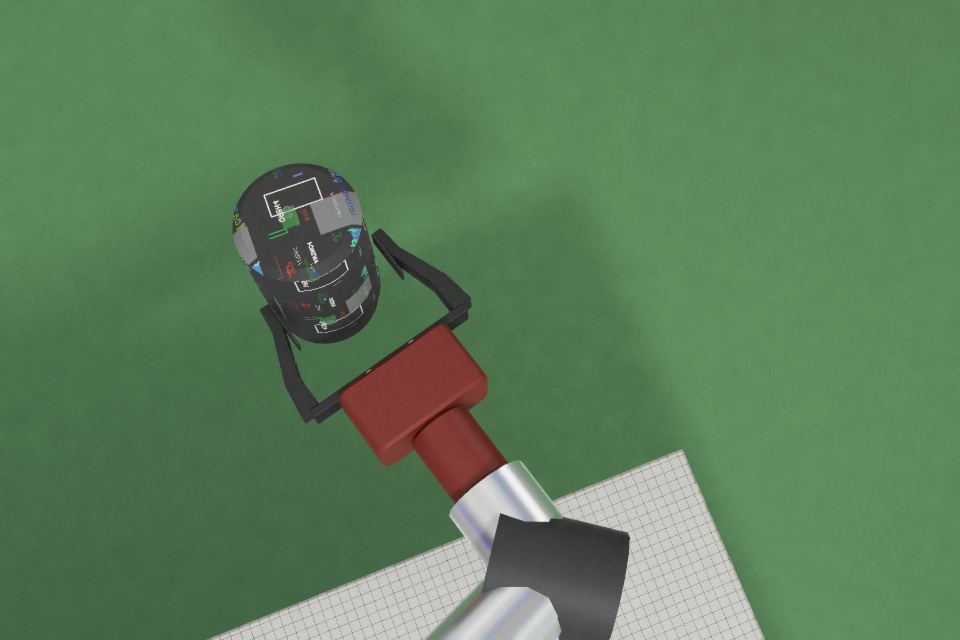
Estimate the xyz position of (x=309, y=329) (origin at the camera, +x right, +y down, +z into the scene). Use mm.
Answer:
(-120, 7, 827)

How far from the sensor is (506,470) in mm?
736

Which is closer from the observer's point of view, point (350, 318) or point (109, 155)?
point (350, 318)

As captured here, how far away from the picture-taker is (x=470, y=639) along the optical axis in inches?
26.74

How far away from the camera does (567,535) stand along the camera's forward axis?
0.716 meters

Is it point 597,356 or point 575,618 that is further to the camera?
point 597,356

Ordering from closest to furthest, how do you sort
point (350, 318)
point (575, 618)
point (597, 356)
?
point (575, 618), point (350, 318), point (597, 356)

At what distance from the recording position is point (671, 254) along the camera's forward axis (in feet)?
5.442

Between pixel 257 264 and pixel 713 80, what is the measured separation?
1130 millimetres

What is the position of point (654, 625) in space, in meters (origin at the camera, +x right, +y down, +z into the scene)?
(0.137, 0.239, 0.921)

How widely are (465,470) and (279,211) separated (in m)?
0.204

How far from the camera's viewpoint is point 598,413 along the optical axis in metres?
1.609

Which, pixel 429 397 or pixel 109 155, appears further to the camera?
pixel 109 155

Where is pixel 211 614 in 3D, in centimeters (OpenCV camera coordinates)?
(-35.5, 38.9, 155.2)

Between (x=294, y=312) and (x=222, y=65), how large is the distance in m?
1.028

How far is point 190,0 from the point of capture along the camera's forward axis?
5.733ft

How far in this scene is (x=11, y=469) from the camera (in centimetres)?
159.5

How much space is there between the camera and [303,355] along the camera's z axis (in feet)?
5.343

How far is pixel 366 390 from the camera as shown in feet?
2.484

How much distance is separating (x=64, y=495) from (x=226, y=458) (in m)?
0.222

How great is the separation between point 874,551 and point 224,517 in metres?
0.871

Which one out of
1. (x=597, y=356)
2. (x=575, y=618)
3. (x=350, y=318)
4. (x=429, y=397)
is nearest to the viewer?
(x=575, y=618)

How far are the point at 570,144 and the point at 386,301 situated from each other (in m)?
0.350
